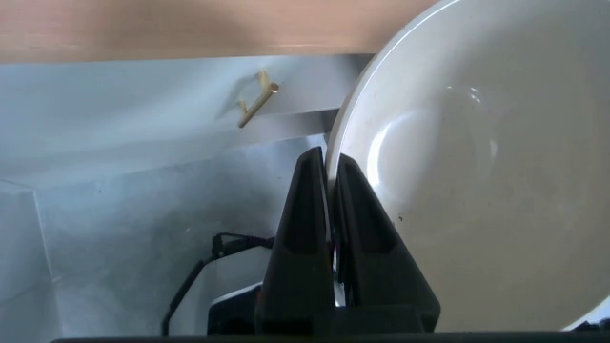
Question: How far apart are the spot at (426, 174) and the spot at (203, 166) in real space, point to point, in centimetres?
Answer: 84.5 centimetres.

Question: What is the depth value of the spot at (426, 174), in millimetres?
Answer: 174 millimetres.

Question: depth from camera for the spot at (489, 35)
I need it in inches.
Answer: 5.4 inches.

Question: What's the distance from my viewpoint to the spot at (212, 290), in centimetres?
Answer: 74.3 centimetres.

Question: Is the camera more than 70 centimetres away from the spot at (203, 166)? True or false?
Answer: True.

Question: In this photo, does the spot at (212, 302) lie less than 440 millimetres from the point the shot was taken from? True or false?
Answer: False.

